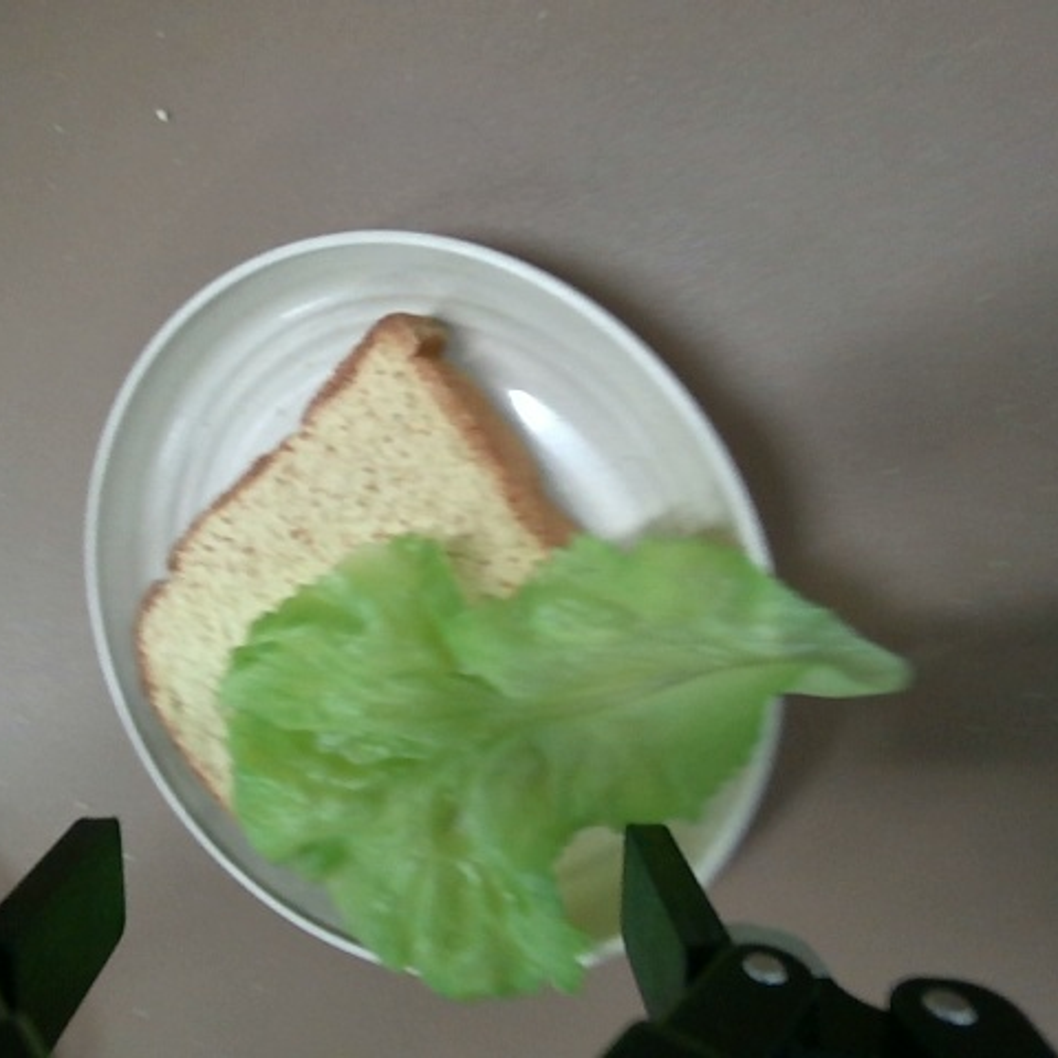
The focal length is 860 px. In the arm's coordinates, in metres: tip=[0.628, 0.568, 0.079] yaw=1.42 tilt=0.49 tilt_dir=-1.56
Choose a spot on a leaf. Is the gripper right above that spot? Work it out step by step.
Leaf: pixel (499, 752)
Spot straight below the gripper: (474, 754)
Error right in the picture ≈ 0.006 m
Error up in the picture ≈ 0.002 m
Picture right, in the arm's axes = (cos(yaw), sin(yaw)) = (cos(1.42), sin(1.42)) = (0.150, 0.989)
Picture up, in the arm's axes = (-sin(yaw), cos(yaw)) = (-0.989, 0.150)
Move = error right × picture right + error up × picture up = 0.006 × (0.150, 0.989) + 0.002 × (-0.989, 0.150) = (-0.001, 0.006) m
Target = tip + move = (0.628, 0.568) + (-0.001, 0.006) = (0.627, 0.574) m
Length of the move = √((-0.001)² + 0.006²) = 0.006 m
Lined up (within 0.02 m)? 0.006 < 0.02, so yes
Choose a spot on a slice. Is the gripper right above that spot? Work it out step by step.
Slice: pixel (325, 541)
Spot straight below the gripper: (474, 754)
Error right in the picture ≈ -0.049 m
Error up in the picture ≈ 0.044 m
Picture right, in the arm's axes = (cos(yaw), sin(yaw)) = (cos(1.42), sin(1.42)) = (0.150, 0.989)
Picture up, in the arm's axes = (-sin(yaw), cos(yaw)) = (-0.989, 0.150)
Move = error right × picture right + error up × picture up = -0.049 × (0.150, 0.989) + 0.044 × (-0.989, 0.150) = (-0.051, -0.042) m
Target = tip + move = (0.628, 0.568) + (-0.051, -0.042) = (0.577, 0.526) m
Length of the move = √((-0.051)² + (-0.042)²) = 0.066 m
Lined up (within 0.02 m)? 0.066 ≥ 0.02, so no
